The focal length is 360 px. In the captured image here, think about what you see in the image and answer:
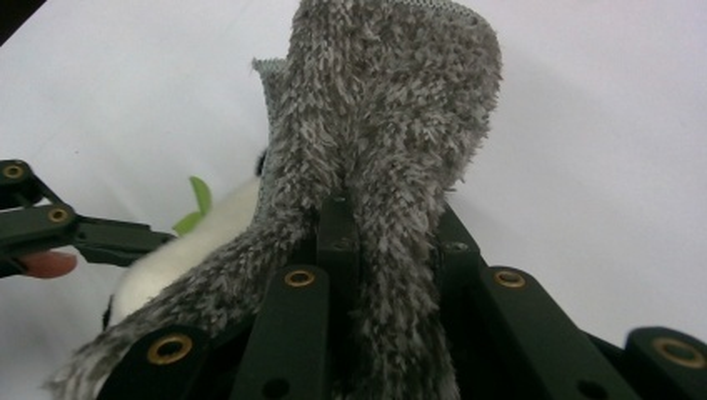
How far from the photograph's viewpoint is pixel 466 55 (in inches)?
4.41

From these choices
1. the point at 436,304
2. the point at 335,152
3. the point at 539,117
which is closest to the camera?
the point at 436,304

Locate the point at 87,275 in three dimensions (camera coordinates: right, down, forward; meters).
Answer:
(-0.171, 0.049, 0.232)

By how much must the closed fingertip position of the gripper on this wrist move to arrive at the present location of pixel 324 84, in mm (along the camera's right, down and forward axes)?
(-18, -43, 2)

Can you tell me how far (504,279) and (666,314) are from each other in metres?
0.153

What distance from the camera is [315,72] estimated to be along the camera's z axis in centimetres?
11.4

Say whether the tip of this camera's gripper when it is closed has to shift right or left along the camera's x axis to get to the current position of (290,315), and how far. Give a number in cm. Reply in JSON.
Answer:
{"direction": "left", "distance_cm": 1.9}

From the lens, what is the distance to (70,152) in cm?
25.5

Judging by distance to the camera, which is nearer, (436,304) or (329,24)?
(436,304)

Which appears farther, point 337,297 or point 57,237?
point 57,237

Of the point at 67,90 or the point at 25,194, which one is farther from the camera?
the point at 67,90

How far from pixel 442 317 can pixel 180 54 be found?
0.852 feet

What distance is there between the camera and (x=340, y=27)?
11.7 cm

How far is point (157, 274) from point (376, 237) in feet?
0.227

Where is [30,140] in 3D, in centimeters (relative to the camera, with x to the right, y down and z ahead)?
(-23.6, -4.3, 26.4)

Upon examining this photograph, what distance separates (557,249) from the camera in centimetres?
18.1

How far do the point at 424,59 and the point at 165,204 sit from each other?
0.630 ft

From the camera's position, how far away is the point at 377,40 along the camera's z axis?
11.6cm

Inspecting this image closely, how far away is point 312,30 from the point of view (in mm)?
117

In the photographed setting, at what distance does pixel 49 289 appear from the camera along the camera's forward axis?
236 mm

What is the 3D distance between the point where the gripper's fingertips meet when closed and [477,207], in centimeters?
10.0

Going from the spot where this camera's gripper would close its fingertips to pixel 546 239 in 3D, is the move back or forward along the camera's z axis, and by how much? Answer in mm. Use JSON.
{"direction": "forward", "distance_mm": 71}

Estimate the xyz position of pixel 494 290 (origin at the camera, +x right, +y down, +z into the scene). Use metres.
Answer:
(0.026, 0.017, 0.067)

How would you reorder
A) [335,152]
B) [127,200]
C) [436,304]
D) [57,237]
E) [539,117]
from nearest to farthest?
[436,304]
[335,152]
[57,237]
[539,117]
[127,200]

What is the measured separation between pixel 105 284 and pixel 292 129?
195 mm

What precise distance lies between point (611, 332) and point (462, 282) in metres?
0.142

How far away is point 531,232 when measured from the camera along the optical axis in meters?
0.186
